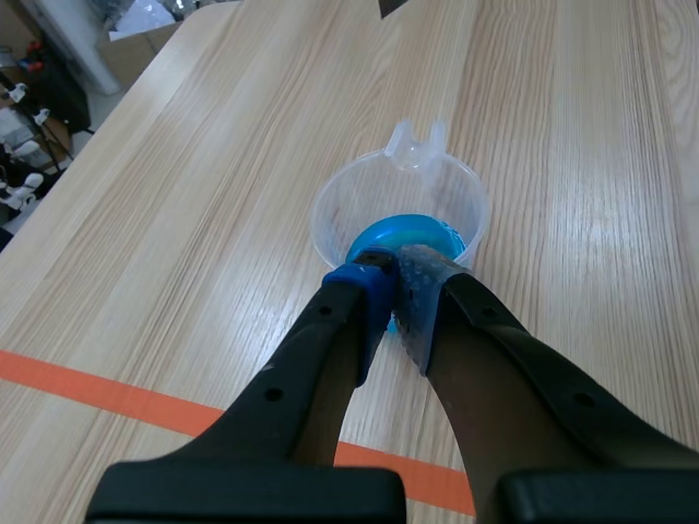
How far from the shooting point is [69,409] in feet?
0.97

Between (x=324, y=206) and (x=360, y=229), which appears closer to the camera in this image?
(x=324, y=206)

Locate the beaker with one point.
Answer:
(401, 211)

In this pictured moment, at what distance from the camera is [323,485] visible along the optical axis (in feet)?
0.14

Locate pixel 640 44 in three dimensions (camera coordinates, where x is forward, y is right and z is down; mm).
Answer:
(385, 260, -205)

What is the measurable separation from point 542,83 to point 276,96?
260 millimetres

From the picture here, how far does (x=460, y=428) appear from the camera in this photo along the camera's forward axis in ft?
0.31

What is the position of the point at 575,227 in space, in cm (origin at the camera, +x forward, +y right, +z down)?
(29.6, 15.4, -2.9)

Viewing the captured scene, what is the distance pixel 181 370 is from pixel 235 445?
263 mm

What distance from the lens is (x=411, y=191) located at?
269 millimetres

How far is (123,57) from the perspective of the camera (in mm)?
1827

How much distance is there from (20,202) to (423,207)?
5.699 feet

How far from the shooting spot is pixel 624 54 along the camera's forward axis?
0.38 m

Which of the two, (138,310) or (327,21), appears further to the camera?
(327,21)

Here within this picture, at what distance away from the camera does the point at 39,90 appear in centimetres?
171.5

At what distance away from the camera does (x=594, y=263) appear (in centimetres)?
27.8

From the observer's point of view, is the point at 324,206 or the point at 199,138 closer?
the point at 324,206

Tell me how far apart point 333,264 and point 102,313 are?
0.22 meters
